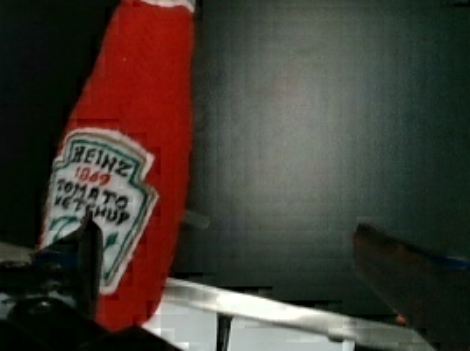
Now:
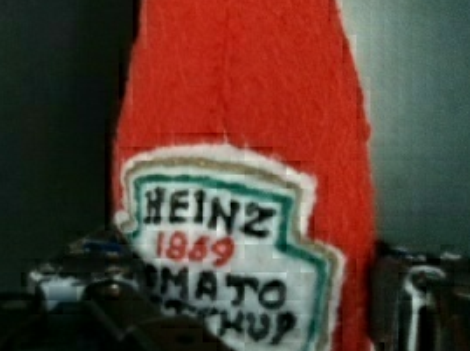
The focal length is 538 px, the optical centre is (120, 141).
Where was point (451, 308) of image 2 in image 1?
on the gripper
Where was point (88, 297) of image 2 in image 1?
on the gripper
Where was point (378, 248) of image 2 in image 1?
on the gripper
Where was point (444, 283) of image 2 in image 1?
on the gripper
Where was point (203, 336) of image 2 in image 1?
on the gripper
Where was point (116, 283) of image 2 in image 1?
on the gripper
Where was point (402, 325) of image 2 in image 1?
on the gripper
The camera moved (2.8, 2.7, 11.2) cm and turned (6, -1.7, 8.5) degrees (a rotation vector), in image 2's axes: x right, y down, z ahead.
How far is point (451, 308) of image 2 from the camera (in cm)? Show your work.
Same point in image 1: it moves with the camera, so can't triangulate
Depth ~ 10.5 cm
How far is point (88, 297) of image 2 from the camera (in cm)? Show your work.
Same point in image 1: it moves with the camera, so can't triangulate
Depth ~ 10.7 cm
